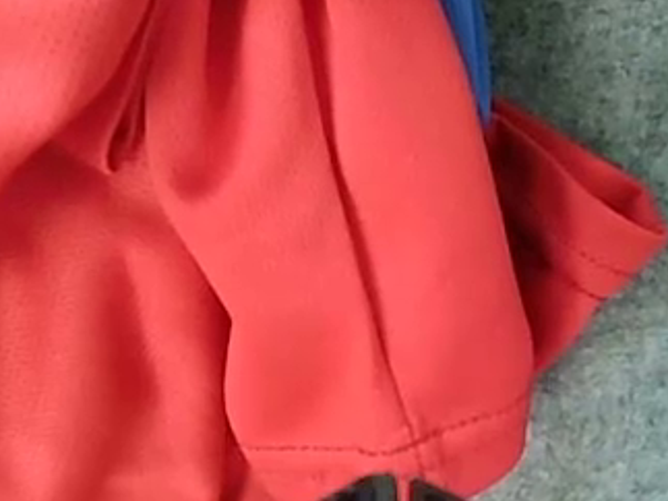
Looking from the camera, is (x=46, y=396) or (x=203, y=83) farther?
(x=46, y=396)

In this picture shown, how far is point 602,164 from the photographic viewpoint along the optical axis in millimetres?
193

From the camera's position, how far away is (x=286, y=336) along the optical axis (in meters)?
0.164

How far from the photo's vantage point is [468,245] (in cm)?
16.1

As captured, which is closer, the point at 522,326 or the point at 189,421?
the point at 522,326

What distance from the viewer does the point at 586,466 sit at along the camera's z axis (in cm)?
20.7

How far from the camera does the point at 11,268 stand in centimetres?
17.3

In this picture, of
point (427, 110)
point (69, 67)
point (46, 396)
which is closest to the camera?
point (69, 67)

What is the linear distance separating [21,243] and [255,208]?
0.044 meters

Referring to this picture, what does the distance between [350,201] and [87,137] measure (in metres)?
0.043

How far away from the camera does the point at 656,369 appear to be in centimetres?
20.2

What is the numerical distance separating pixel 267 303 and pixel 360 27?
0.156 ft

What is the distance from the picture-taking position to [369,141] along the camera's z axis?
157 millimetres

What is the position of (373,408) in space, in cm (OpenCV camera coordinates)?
(0.7, 2.8, 16.7)

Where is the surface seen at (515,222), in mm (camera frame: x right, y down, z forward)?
(38, -6, 194)

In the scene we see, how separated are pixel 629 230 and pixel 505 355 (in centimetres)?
3.8

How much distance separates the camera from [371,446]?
170 mm
